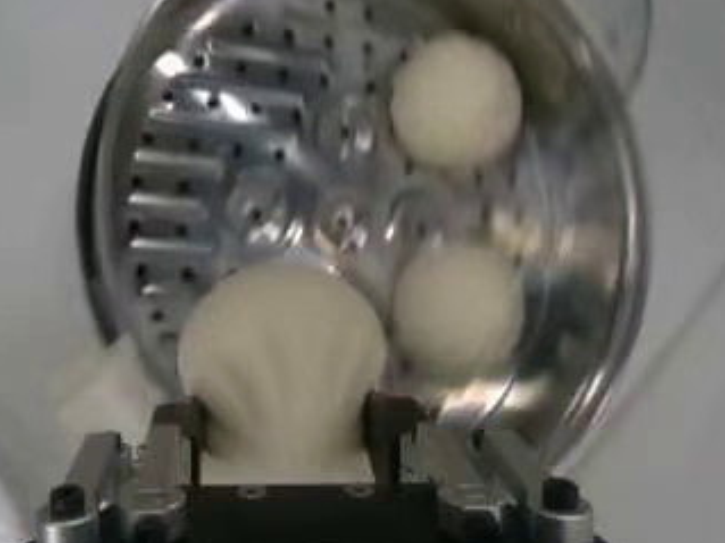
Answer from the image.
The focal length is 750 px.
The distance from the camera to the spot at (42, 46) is 19.6 inches.
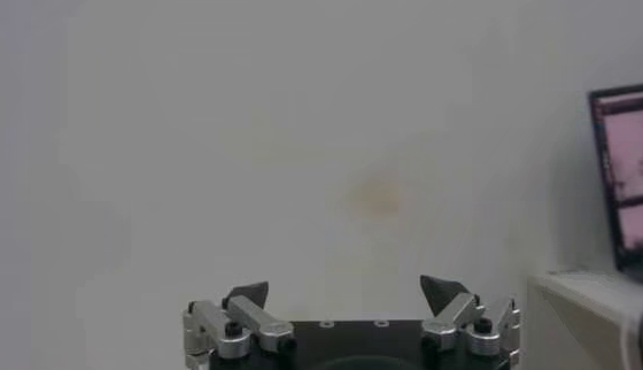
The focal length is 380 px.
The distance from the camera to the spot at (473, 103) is 23.2 inches.
